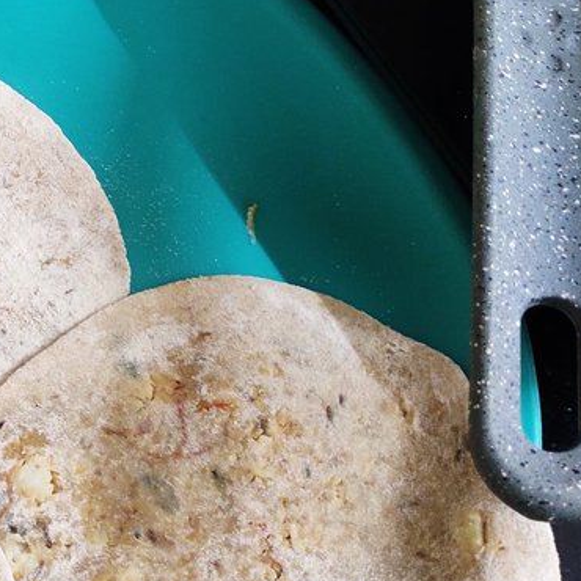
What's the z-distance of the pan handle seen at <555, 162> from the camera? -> 0.488 meters
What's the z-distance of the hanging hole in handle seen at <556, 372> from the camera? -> 0.530 meters
